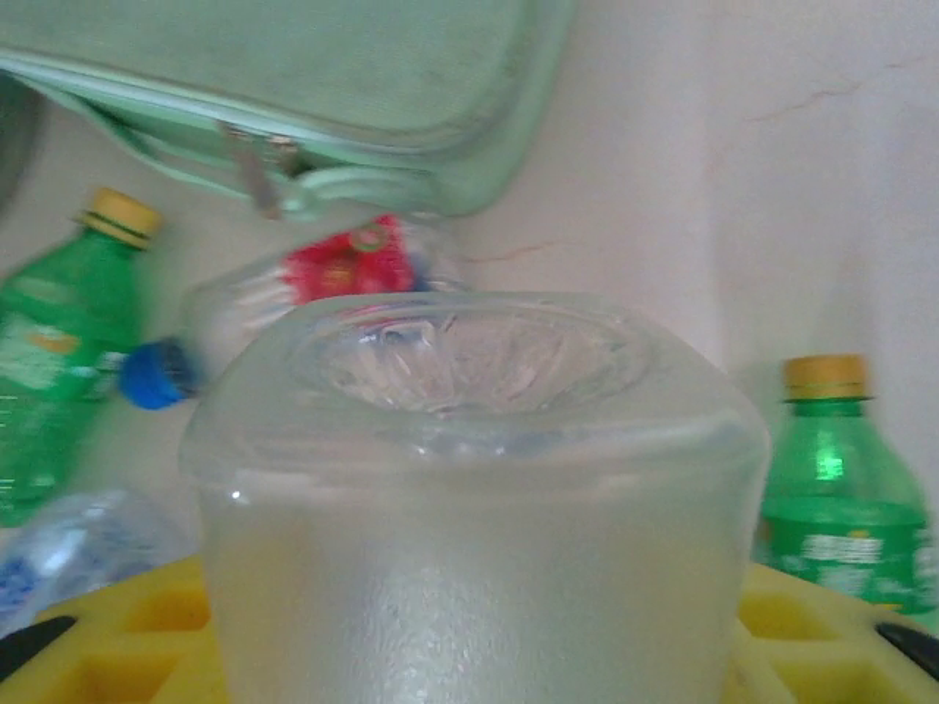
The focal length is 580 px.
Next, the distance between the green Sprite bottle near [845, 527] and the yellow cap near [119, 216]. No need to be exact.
327 millimeters
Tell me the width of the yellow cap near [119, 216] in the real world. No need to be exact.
19 millimeters
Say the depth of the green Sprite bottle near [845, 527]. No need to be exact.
205 millimeters
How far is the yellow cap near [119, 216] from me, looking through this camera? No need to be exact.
263 millimeters
